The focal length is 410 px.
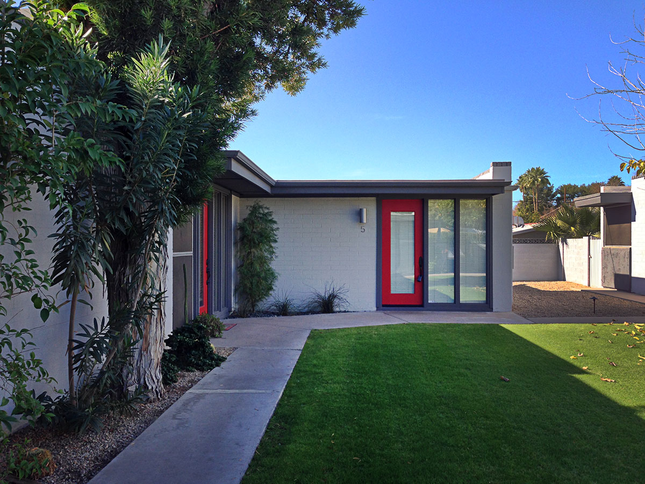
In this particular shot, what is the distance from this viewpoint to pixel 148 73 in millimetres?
3150

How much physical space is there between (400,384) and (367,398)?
59 cm

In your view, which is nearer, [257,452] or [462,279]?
[257,452]

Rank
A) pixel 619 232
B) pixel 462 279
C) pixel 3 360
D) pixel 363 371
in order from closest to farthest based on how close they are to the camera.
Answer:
pixel 3 360 → pixel 363 371 → pixel 462 279 → pixel 619 232

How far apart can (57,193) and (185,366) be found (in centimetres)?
318

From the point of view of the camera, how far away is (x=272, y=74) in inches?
281

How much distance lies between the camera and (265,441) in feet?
10.4

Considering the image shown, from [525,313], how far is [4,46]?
9.81 meters

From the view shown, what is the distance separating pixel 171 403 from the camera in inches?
155

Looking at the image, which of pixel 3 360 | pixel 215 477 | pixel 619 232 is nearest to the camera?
pixel 3 360

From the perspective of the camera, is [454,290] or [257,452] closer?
[257,452]

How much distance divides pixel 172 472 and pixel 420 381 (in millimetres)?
2869

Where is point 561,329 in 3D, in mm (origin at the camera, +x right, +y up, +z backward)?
(4293, -1579, -7426)

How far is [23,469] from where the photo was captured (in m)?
2.39

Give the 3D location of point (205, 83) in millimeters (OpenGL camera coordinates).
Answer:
(-1159, 1562, -4078)

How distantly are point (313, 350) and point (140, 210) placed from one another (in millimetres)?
3287

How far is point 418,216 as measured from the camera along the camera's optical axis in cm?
960

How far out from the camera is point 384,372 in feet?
16.2

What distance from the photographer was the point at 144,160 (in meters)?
3.12

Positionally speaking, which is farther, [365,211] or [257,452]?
[365,211]

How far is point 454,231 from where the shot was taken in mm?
9438

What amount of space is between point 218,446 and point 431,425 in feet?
5.74

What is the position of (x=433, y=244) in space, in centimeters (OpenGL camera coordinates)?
(256, -6, -952)
